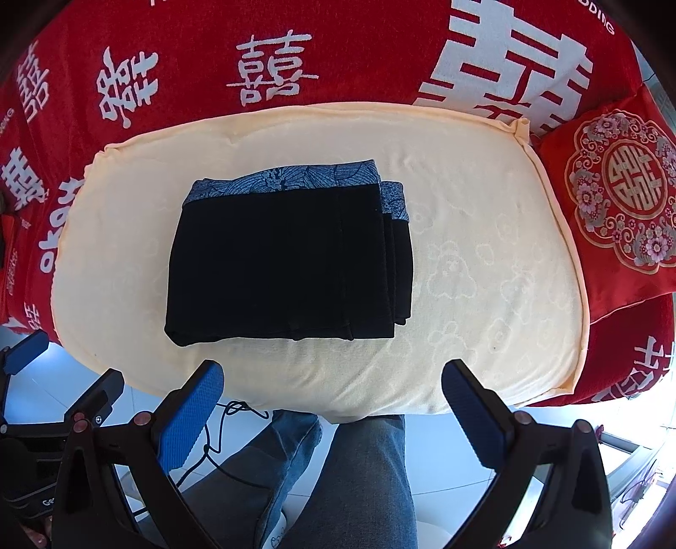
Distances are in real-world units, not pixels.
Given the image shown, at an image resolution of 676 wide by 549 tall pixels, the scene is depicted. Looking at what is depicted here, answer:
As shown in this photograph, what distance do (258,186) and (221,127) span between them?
276 mm

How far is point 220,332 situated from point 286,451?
333 mm

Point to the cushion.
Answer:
[486, 274]

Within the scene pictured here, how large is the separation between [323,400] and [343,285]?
0.599 feet

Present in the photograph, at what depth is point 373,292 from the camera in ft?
0.83

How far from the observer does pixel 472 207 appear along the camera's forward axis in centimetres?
34.3

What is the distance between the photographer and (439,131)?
15.01 inches

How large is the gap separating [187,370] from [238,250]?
0.23 m

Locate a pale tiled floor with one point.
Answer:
(55, 387)

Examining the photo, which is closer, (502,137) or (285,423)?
(502,137)

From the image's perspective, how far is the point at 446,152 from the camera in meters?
0.37

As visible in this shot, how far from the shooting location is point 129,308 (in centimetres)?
35.6

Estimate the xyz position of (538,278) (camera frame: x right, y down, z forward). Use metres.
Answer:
(0.328, -0.015, 0.318)

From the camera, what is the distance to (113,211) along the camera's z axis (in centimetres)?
38.8

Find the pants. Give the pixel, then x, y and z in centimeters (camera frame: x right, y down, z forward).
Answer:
(278, 257), at (-5.6, -3.2, 26.9)

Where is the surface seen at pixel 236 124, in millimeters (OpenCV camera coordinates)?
(-185, -318, 408)

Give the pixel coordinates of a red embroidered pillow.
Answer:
(621,198)

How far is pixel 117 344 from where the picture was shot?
1.152 feet

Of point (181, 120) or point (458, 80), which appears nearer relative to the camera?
point (458, 80)

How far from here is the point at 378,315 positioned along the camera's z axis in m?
0.25

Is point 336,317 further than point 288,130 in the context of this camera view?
No
